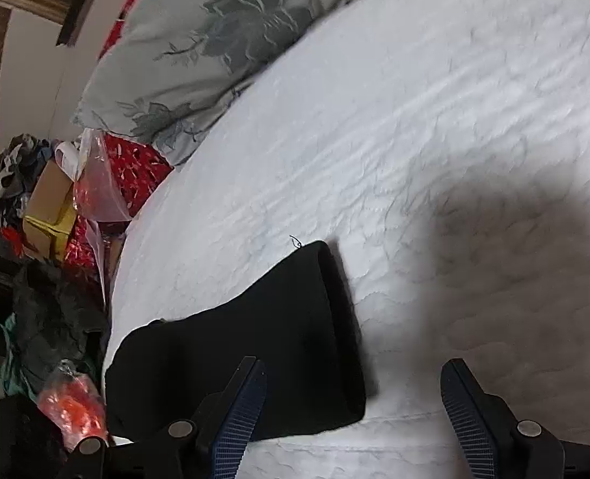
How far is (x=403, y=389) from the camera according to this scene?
0.438ft

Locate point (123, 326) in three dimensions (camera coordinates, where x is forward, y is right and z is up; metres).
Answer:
(0.598, -0.354, -0.161)

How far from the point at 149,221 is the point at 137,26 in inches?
16.24

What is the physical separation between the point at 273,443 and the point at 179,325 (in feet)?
0.541

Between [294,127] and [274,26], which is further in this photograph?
[274,26]

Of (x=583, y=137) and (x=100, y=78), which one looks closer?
(x=583, y=137)

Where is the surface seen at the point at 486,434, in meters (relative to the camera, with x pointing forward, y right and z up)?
(0.060, 0.045, -0.046)

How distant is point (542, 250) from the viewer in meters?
0.104

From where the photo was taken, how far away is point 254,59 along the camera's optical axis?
454 millimetres

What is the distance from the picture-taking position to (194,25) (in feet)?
1.228

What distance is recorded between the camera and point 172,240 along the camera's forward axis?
0.457 m

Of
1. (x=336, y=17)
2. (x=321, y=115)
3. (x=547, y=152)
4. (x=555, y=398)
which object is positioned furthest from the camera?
(x=336, y=17)

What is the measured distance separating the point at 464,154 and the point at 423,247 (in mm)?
52

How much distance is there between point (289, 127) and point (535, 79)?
0.702 feet

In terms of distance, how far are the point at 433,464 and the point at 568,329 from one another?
0.079 meters

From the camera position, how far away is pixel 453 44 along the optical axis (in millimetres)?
178

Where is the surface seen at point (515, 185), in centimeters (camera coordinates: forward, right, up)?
(12.2, 9.4, 2.6)

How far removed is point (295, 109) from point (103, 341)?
771 millimetres

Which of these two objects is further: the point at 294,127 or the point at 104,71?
the point at 104,71

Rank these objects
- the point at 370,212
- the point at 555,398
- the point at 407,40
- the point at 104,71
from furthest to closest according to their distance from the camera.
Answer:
the point at 104,71
the point at 407,40
the point at 370,212
the point at 555,398

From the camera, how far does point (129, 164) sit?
77.0cm

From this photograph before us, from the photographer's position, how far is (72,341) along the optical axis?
0.723 m

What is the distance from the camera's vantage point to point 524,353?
9.7 cm
